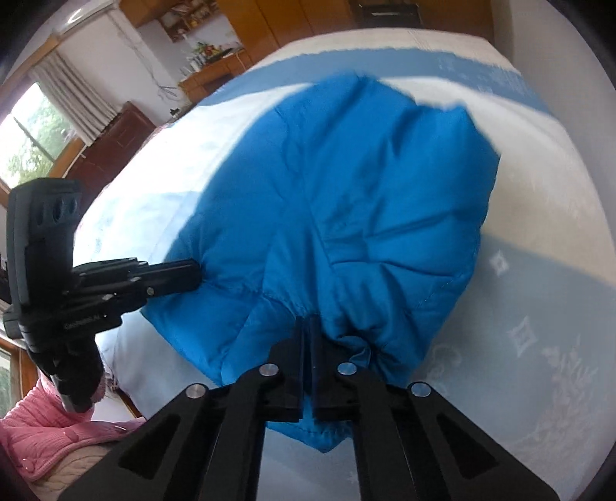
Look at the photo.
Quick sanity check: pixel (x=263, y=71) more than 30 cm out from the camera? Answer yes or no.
yes
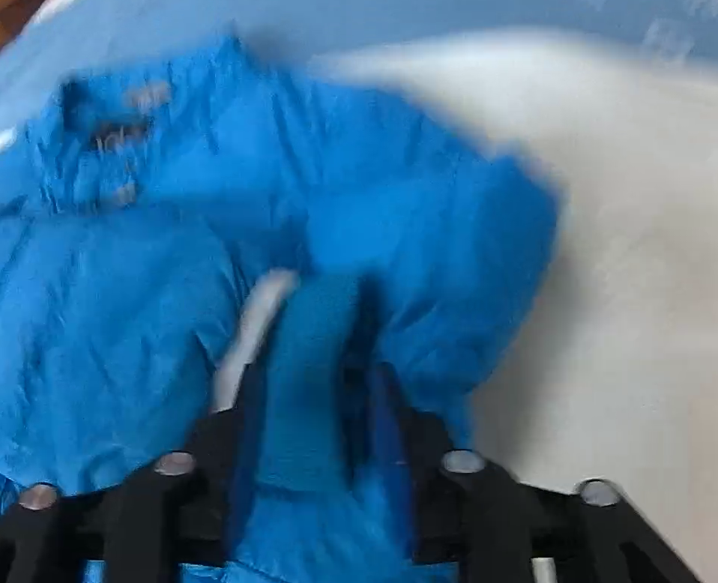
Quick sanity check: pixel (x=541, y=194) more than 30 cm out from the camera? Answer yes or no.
no
